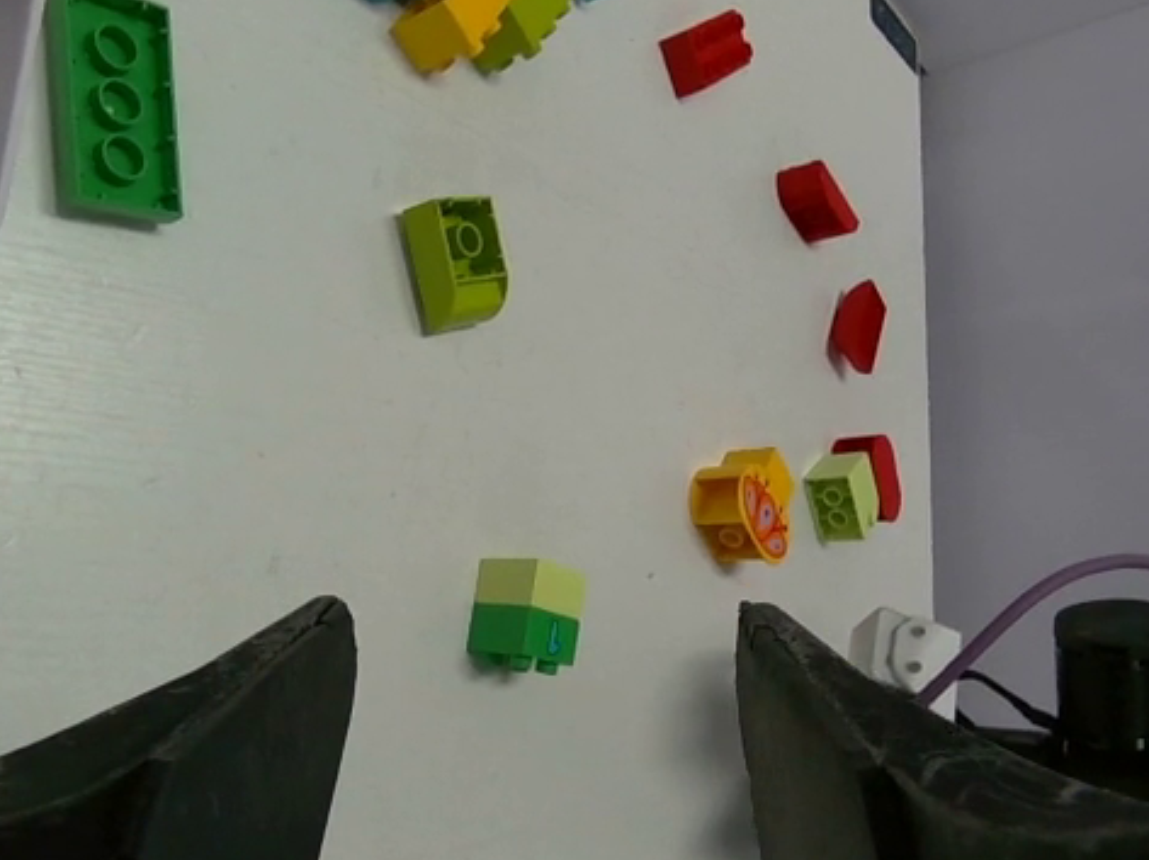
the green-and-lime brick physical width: 4.3cm.
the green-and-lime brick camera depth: 37.3cm.
